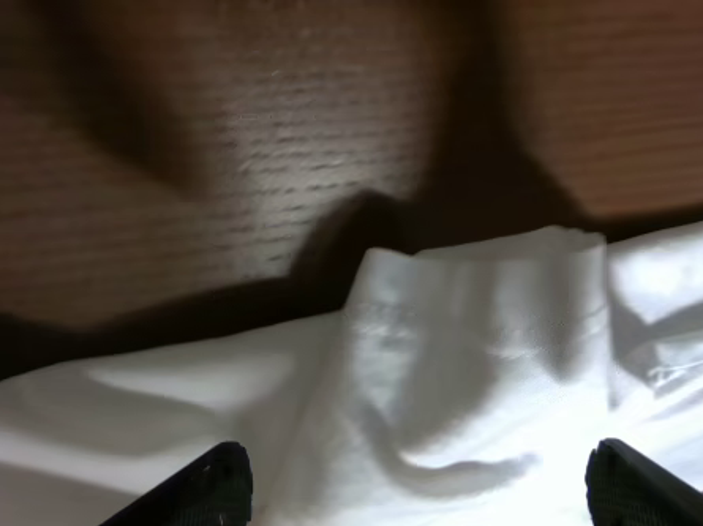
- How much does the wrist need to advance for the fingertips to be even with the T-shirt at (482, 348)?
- ~4.0 cm
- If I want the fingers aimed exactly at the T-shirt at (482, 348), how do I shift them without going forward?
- 1.7 cm to the right, 0.0 cm up
